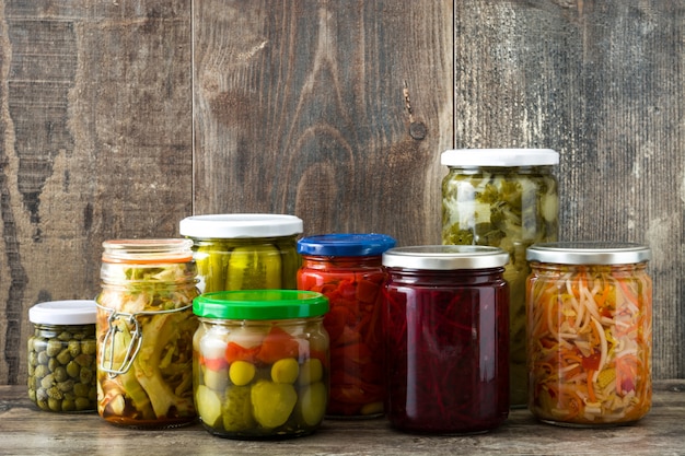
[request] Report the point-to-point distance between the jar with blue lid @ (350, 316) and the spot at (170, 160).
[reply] 0.218 meters
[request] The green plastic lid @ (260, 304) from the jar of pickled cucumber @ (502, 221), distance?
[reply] 0.189 meters
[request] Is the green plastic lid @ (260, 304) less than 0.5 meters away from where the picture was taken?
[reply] no
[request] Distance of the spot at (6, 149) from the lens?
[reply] 1.122 meters
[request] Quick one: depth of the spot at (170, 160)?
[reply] 1.124 meters
